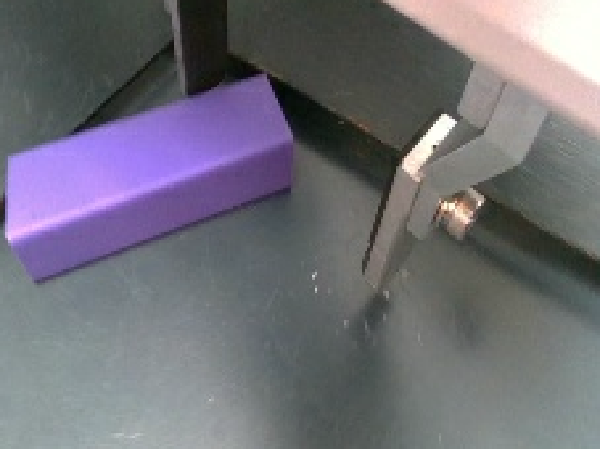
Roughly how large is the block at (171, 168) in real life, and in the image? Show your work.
Physical span ≈ 10.0 cm
Opposite edges: (5, 224), (288, 130)
Span in the image = √((288 - 5)² + (224 - 130)²) = 298 px
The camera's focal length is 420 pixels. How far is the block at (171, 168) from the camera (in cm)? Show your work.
Depth = focal length · physical span / span in the image = 420 · 10.0 / 298 = 14.1 cm
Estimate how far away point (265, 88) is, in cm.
16.3
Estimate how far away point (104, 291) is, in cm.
14.6
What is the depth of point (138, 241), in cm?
15.4
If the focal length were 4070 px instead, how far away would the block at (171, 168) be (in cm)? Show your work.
Depth = focal length · physical span / span in the image = 4070 · 10.0 / 298 = 136.6 cm
